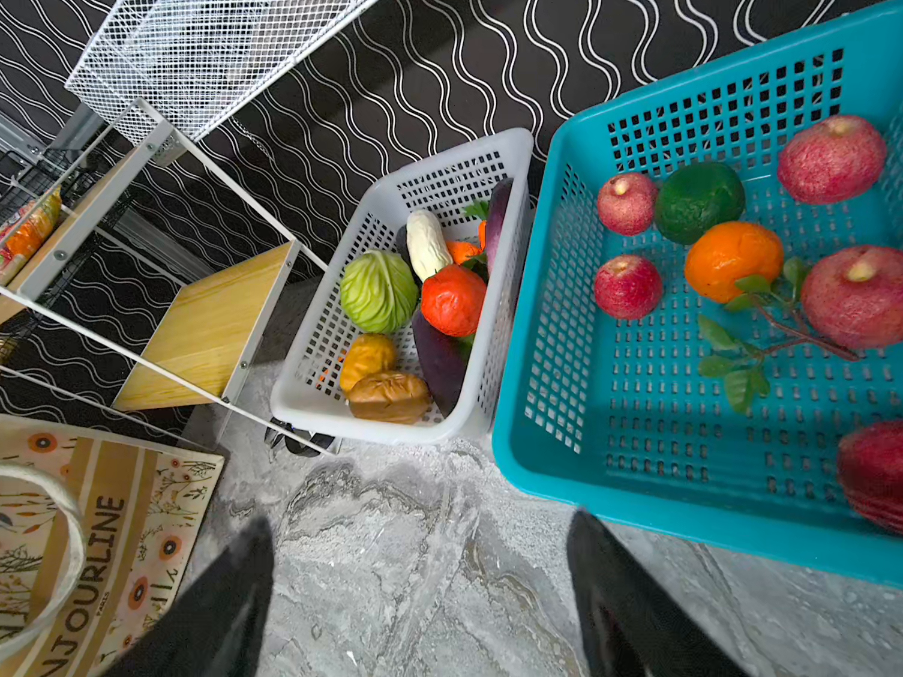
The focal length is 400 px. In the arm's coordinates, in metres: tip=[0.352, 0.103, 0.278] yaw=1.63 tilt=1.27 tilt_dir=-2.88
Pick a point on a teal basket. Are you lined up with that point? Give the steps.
Teal basket: at (620, 434)
Where the gripper would land if lowered vertically: (638, 643)
Error right in the image ≈ 0.030 m (as if seen from straight overhead; perspective puts the point's pixel left of the landing spot)
Error up in the image ≈ 0.123 m
Image right, in the arm's axes = (cos(yaw), sin(yaw)) = (cos(1.63), sin(1.63)) = (-0.059, 0.998)
Image up, in the arm's axes = (-sin(yaw), cos(yaw)) = (-0.998, -0.059)
Move = error right * image right + error up * image up = 0.030 * (-0.059, 0.998) + 0.123 * (-0.998, -0.059) = (-0.125, 0.023) m
Goal = tip + move = (0.352, 0.103) + (-0.125, 0.023) = (0.227, 0.126) m
Length of the move = sqrt((-0.125)^2 + 0.023^2) = 0.127 m
Lined up (within 0.02 m)? 0.127 >= 0.02, so no
